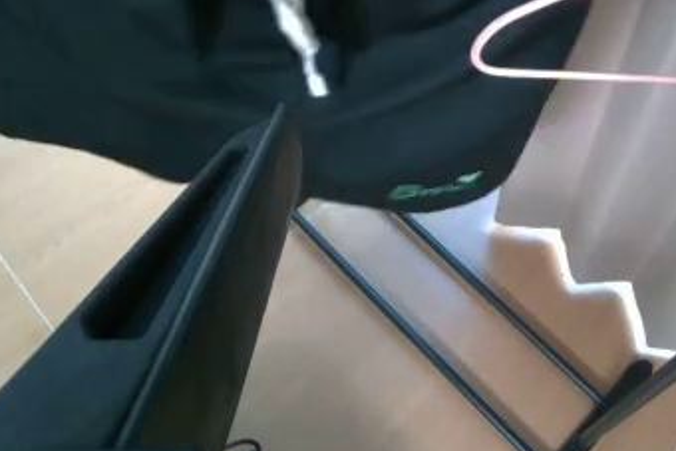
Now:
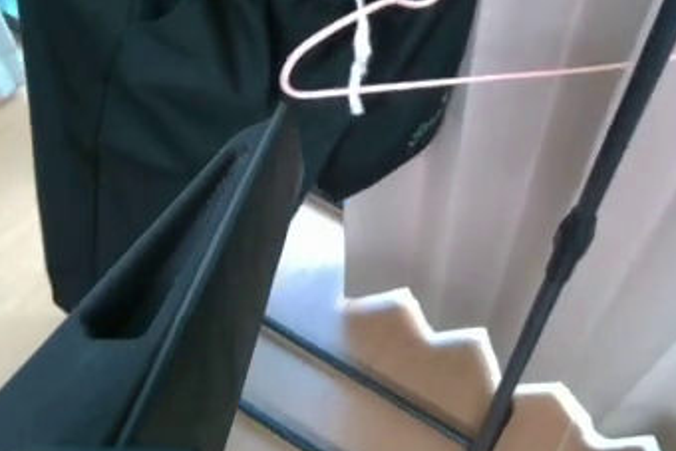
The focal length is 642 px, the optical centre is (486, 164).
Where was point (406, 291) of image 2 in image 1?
[557, 232]
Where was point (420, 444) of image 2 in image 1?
[547, 386]
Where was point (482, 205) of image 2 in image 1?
[662, 166]
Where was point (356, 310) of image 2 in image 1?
[504, 238]
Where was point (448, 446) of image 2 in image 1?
[577, 395]
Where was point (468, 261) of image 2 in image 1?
[633, 217]
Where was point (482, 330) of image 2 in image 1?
[628, 285]
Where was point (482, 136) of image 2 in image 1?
out of view
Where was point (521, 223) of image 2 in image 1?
out of view
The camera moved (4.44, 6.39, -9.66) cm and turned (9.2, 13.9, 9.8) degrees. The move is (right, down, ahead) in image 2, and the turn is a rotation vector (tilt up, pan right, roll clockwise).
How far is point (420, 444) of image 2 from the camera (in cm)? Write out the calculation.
Match in image 1: (547, 386)
Lens distortion: small
Without the rotation = (547, 386) rotated by (-9.2, -13.9, -9.8) degrees = (439, 508)
Disparity in y = 508 − 444 = 64 px
Pixels from centre = 508 − 164 = 344 px
Depth = (focal length × move down − pixels from centre × move ahead) / disparity = (642 × 6.39 − 344 × (-9.66)) / 64 = (4102.38 − (-3323.04)) / 64 = 7425.42 / 64 = 116.0 cm
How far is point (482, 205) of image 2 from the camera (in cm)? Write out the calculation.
Match in image 1: (662, 166)
Lens distortion: small
Without the rotation = (662, 166) rotated by (-9.2, -13.9, -9.8) degrees = (510, 252)
Disparity in y = 252 − 205 = 47 px
Pixels from centre = 252 − 164 = 88 px
Depth = (focal length × move down − pixels from centre × move ahead) / disparity = (642 × 6.39 − 88 × (-9.66)) / 47 = (4102.38 − (-850.08)) / 47 = 4952.46 / 47 = 105.4 cm
